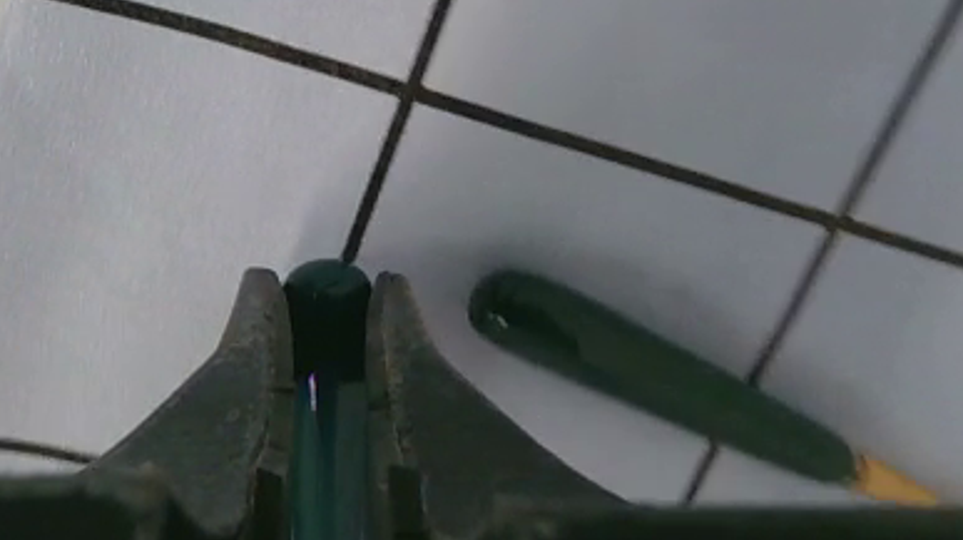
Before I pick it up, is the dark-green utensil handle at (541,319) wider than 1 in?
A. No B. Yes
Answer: A
